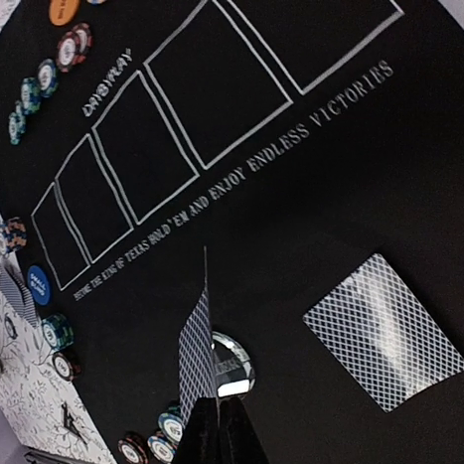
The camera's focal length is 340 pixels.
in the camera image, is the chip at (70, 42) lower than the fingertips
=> no
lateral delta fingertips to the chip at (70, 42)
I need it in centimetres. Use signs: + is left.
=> +13
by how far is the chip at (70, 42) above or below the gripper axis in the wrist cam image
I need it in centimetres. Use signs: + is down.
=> -14
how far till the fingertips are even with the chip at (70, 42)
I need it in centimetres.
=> 25
